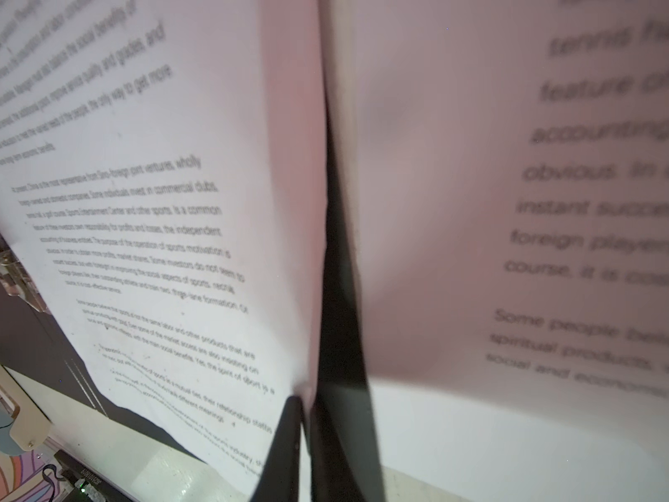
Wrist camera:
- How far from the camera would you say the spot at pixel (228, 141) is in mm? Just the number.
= 70
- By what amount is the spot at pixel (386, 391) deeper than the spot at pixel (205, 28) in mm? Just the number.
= 38
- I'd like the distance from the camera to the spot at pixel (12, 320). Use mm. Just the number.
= 222
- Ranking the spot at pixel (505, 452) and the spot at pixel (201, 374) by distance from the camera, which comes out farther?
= spot at pixel (201, 374)
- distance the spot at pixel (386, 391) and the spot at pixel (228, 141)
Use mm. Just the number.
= 89
